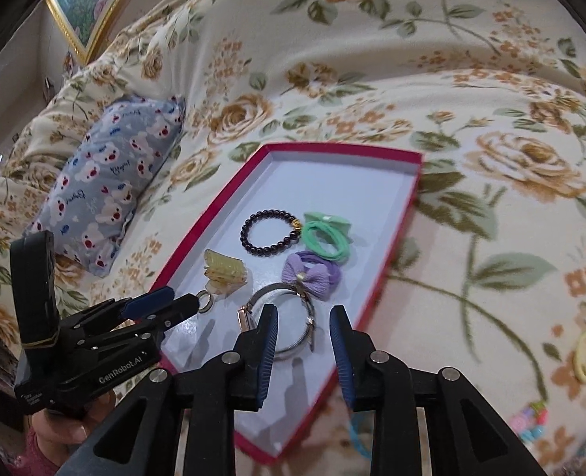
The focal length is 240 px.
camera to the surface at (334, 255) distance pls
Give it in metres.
about 0.190 metres
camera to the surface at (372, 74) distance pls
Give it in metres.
about 0.365 metres
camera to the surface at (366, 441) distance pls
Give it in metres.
about 0.104 metres
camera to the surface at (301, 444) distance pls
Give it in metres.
about 0.118 metres
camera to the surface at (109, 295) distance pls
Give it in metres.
about 0.374 metres
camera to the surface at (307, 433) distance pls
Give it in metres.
about 0.123 metres
